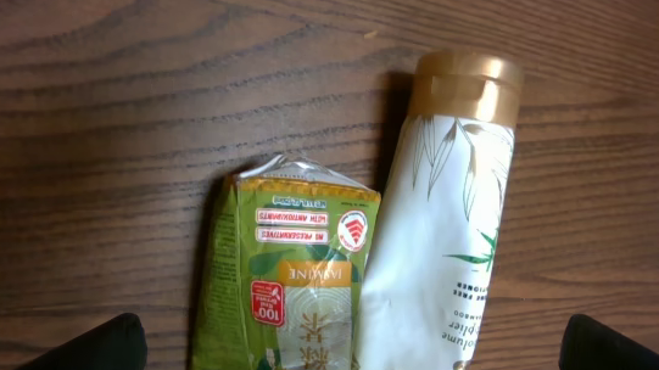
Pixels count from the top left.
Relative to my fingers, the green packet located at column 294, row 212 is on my left.
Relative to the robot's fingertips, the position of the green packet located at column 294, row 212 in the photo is higher.
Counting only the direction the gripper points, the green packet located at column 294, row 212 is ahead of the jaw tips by 4.5 cm.
